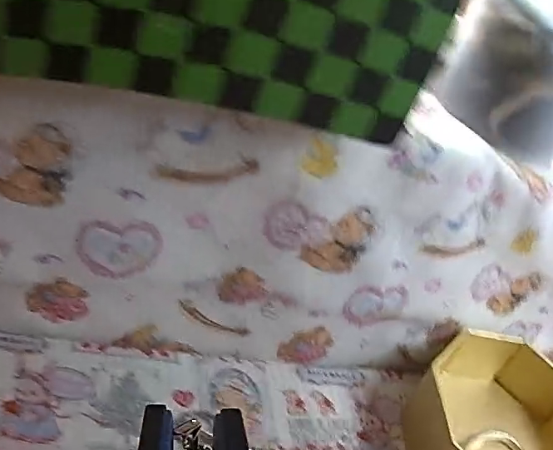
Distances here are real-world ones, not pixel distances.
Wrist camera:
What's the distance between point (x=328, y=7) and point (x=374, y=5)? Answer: around 15 millimetres
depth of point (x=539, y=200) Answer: around 236 millimetres
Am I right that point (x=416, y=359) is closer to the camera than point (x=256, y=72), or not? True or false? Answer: false
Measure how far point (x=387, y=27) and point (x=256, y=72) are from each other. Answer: around 43 millimetres
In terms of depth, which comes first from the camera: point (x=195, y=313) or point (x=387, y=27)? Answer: point (x=387, y=27)
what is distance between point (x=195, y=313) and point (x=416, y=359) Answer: around 145 millimetres
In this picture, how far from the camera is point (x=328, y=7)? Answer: around 141 millimetres
